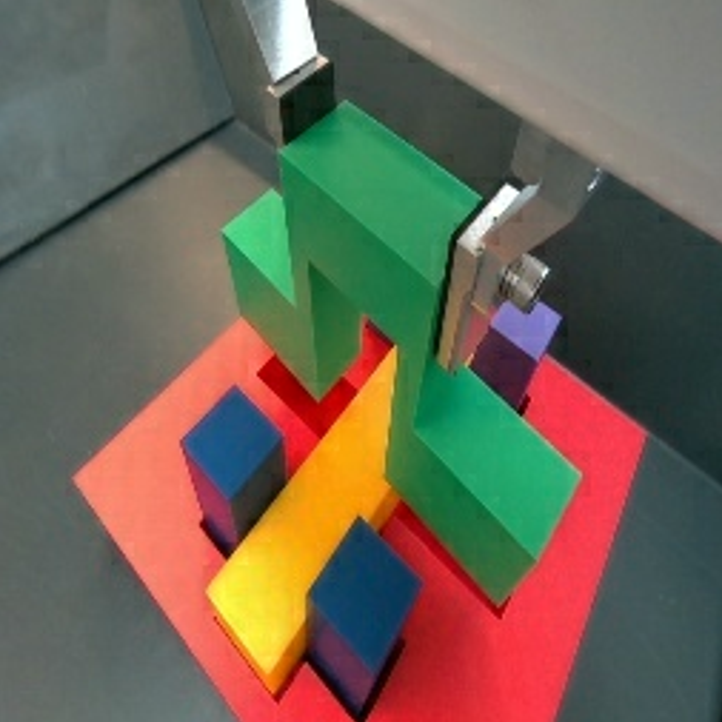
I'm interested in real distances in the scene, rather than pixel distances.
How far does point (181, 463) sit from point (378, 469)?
4.13 inches

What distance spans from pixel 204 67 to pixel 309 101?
0.409 metres

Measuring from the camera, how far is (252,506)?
7.40 inches

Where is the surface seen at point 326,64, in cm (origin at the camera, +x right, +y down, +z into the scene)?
(-1.0, -6.7, 13.3)

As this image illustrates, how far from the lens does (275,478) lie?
19.6cm

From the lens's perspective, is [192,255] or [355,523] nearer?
[355,523]

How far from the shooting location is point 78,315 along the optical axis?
341mm

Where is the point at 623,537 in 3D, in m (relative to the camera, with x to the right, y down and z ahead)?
(0.173, 0.088, 0.294)

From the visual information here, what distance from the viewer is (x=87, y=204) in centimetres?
39.6

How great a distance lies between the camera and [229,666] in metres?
0.189

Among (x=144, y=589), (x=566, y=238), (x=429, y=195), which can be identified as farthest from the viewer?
(x=566, y=238)

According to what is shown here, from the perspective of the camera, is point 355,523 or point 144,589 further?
point 144,589

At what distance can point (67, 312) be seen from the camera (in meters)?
0.342

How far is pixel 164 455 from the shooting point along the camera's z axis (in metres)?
0.233

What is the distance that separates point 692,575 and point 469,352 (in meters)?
0.265

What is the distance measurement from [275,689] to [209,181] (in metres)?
0.360

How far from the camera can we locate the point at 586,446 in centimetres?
26.0

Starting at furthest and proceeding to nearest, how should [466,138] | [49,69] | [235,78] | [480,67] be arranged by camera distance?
[235,78], [49,69], [466,138], [480,67]

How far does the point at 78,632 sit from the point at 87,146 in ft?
1.041

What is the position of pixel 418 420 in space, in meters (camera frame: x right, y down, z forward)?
(0.019, 0.015, 0.150)

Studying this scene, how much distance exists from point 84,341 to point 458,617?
0.983 feet

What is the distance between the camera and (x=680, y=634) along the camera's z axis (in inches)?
10.54

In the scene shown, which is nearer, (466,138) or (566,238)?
(566,238)
